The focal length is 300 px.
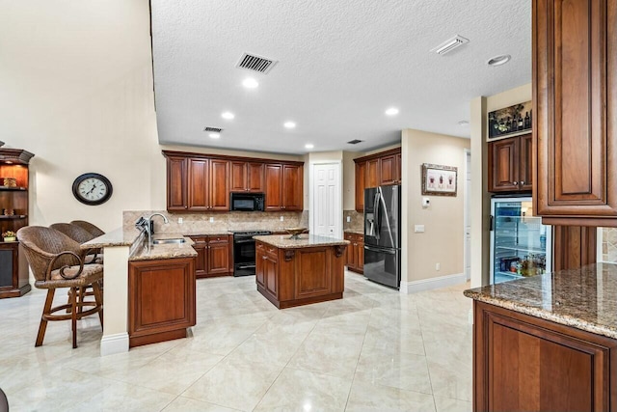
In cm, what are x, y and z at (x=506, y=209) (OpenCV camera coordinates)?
(215, 4, 324)

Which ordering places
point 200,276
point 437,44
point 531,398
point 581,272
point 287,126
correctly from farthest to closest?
point 200,276 > point 287,126 > point 437,44 > point 581,272 > point 531,398

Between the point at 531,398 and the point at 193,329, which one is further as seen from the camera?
the point at 193,329

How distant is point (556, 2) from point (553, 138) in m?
0.61

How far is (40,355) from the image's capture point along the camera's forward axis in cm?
255

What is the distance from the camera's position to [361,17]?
6.15 ft

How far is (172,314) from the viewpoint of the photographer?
282 centimetres

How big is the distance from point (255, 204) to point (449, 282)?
383 centimetres

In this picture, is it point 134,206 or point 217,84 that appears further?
point 134,206

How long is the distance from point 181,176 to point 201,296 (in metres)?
2.33

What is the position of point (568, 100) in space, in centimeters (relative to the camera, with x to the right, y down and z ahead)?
(113, -46, 130)

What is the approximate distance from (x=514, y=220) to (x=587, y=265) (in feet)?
4.14

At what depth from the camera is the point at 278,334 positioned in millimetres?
3008

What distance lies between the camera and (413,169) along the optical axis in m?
4.54

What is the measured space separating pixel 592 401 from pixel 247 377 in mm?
1960

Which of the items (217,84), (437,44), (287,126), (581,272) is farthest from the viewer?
(287,126)

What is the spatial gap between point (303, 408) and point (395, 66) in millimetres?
2649

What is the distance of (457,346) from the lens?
2.71 metres

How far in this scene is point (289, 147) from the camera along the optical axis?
587 cm

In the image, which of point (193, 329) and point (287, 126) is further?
point (287, 126)

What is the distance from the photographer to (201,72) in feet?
8.71

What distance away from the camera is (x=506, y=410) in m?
1.34

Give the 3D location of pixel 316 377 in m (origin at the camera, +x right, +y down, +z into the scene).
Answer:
(0.06, 1.28, 2.22)
